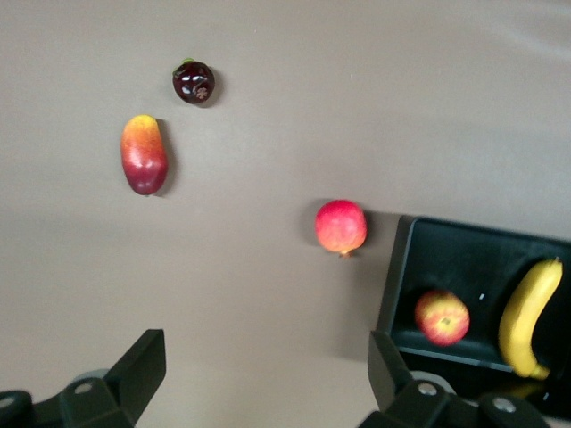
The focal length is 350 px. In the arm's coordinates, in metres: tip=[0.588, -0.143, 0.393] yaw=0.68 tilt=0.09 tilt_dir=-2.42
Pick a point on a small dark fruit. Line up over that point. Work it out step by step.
Small dark fruit: at (193, 78)
Where the gripper would land: (303, 233)
Offset right in the image ~ -0.153 m
Offset up in the image ~ 0.233 m
Image right, in the arm's axes = (cos(yaw), sin(yaw)) = (cos(0.68), sin(0.68)) = (0.778, 0.629)
Image up, in the arm's axes = (-sin(yaw), cos(yaw)) = (-0.629, 0.778)
Move = offset right * image right + offset up * image up = -0.153 * (0.778, 0.629) + 0.233 * (-0.629, 0.778) = (-0.266, 0.085) m
Goal = tip + move = (0.588, -0.143) + (-0.266, 0.085) = (0.322, -0.058) m
Length of the move = sqrt((-0.266)**2 + 0.085**2) = 0.279 m
Lined up before moving (within 0.02 m)? 0.279 >= 0.02, so no
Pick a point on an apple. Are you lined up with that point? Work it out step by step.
Apple: at (441, 314)
Where the gripper would land: (303, 233)
Offset right in the image ~ 0.197 m
Offset up in the image ~ -0.108 m
Image right, in the arm's axes = (cos(yaw), sin(yaw)) = (cos(0.68), sin(0.68)) = (0.778, 0.629)
Image up, in the arm's axes = (-sin(yaw), cos(yaw)) = (-0.629, 0.778)
Move = offset right * image right + offset up * image up = 0.197 * (0.778, 0.629) + (-0.108) * (-0.629, 0.778) = (0.221, 0.040) m
Goal = tip + move = (0.588, -0.143) + (0.221, 0.040) = (0.809, -0.103) m
Length of the move = sqrt(0.221**2 + 0.040**2) = 0.225 m
Lined up (within 0.02 m)? 0.225 >= 0.02, so no
